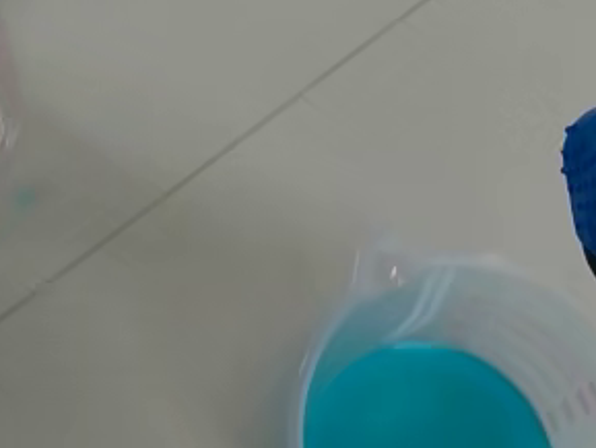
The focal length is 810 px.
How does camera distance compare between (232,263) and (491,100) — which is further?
(491,100)

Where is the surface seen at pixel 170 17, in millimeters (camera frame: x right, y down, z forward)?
(-56, -90, 347)

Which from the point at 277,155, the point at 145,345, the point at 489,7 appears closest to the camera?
the point at 145,345

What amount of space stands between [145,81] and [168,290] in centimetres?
9.1

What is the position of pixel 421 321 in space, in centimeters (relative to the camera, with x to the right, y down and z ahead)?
(3.7, 2.9, 25.0)

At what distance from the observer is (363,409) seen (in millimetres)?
268

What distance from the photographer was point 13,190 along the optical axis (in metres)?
0.311

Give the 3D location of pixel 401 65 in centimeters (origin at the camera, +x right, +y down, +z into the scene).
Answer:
(4.5, -6.9, 34.4)

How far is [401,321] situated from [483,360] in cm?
3.3

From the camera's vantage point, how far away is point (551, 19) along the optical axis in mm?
358

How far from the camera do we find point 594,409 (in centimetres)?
23.3

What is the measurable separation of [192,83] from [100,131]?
1.69 inches

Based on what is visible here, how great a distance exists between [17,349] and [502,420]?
0.541 ft

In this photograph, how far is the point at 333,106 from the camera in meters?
0.335

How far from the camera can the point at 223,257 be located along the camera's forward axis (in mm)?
307

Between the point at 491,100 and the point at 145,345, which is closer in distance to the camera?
the point at 145,345

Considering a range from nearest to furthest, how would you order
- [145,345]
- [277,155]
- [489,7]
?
[145,345]
[277,155]
[489,7]

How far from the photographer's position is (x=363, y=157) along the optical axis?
1.069 ft

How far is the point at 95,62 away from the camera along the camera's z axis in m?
0.336

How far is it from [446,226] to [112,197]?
5.10 inches

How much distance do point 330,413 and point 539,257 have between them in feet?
0.347

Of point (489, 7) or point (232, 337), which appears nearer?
point (232, 337)

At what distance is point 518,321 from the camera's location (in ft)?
0.777
